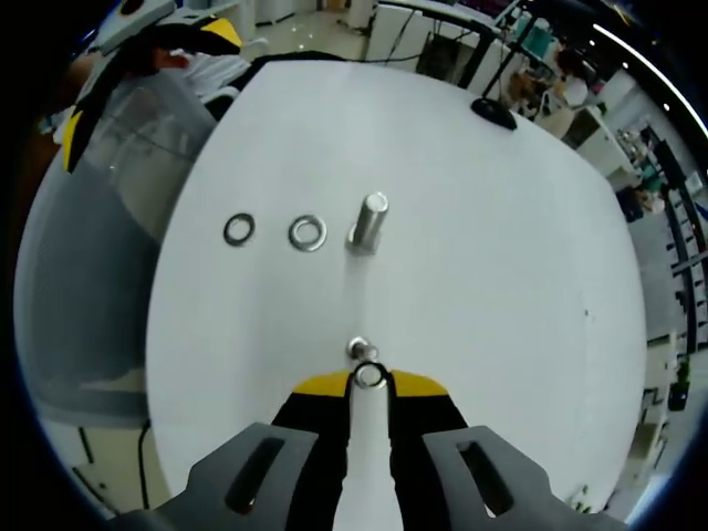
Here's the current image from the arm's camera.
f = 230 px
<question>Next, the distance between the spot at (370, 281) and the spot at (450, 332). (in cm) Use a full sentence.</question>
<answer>A string stretched from the spot at (370, 281) to the spot at (450, 332) would measure 9.0 cm.</answer>
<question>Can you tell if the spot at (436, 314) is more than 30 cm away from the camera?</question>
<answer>Nope</answer>
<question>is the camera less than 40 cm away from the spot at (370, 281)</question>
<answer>Yep</answer>
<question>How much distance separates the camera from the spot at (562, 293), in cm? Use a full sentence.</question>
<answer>The z-distance from the camera to the spot at (562, 293) is 24.2 cm.</answer>
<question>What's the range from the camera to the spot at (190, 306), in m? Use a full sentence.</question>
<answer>The camera is separated from the spot at (190, 306) by 0.172 m.</answer>
